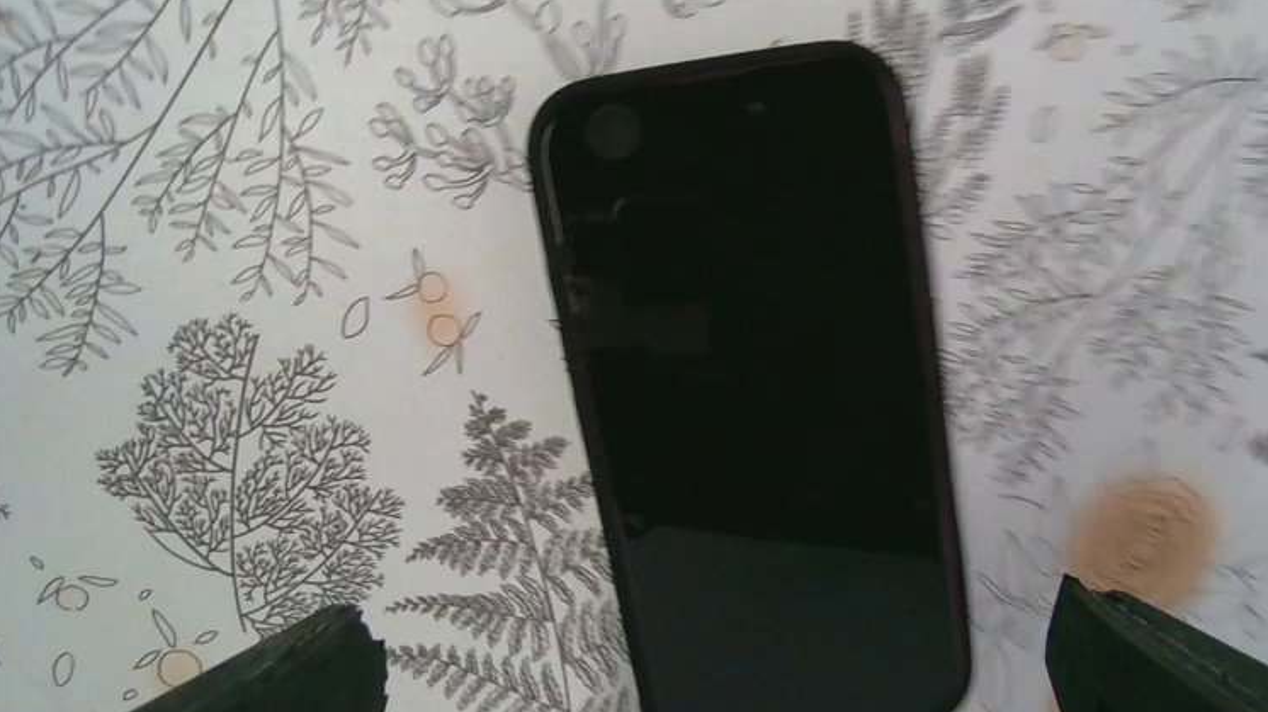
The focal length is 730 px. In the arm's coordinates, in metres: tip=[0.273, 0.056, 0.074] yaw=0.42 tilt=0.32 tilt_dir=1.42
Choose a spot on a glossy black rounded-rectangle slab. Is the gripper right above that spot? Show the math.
Glossy black rounded-rectangle slab: pixel (758, 391)
Where the gripper would land: (680, 482)
Gap right in the image: about 0.017 m
Gap up in the image: about 0.020 m
Image right, in the arm's axes = (cos(yaw), sin(yaw)) = (cos(0.42), sin(0.42)) = (0.913, 0.408)
Image up, in the arm's axes = (-sin(yaw), cos(yaw)) = (-0.408, 0.913)
Move = gap right * image right + gap up * image up = 0.017 * (0.913, 0.408) + 0.020 * (-0.408, 0.913) = (0.007, 0.025) m
Target = tip + move = (0.273, 0.056) + (0.007, 0.025) = (0.280, 0.081) m
Distance to move = sqrt(0.007^2 + 0.025^2) = 0.026 m
Lined up (within 0.02 m)? 0.026 >= 0.02, so no
